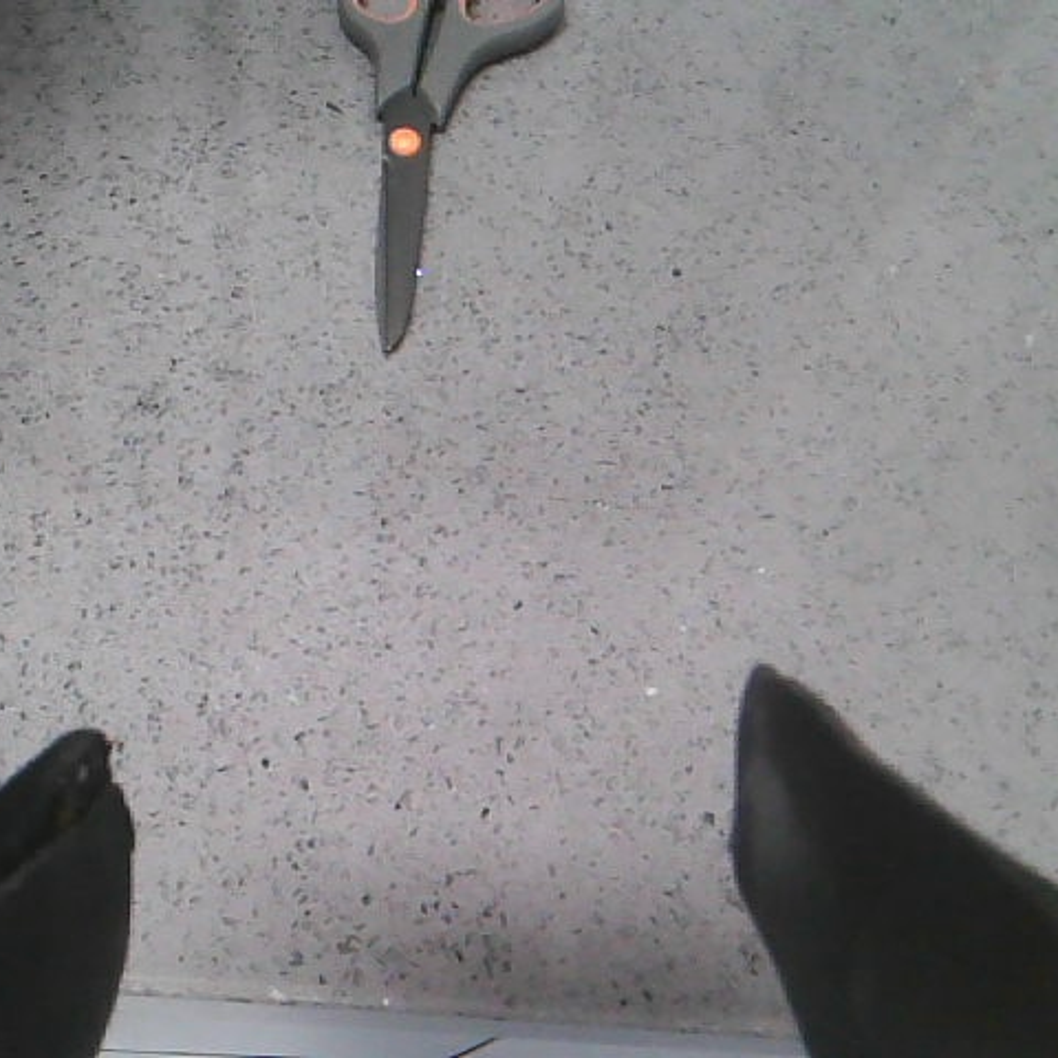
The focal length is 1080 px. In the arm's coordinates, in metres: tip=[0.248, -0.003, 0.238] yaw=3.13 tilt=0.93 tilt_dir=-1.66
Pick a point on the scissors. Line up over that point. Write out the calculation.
Scissors: pixel (426, 45)
Where the gripper would land: (383, 999)
Offset right in the picture ≈ 0.014 m
Offset up in the picture ≈ 0.301 m
Picture right, in the arm's axes = (cos(yaw), sin(yaw)) = (cos(3.13), sin(3.13)) = (-1.000, 0.012)
Picture up, in the arm's axes = (-sin(yaw), cos(yaw)) = (-0.012, -1.000)
Move = offset right * picture right + offset up * picture up = 0.014 * (-1.000, 0.012) + 0.301 * (-0.012, -1.000) = (-0.018, -0.301) m
New position = tip + move = (0.248, -0.003) + (-0.018, -0.301) = (0.230, -0.304) m
Distance to move = sqrt((-0.018)^2 + (-0.301)^2) = 0.302 m
Lined up already (within 0.02 m)? 0.302 >= 0.02, so no
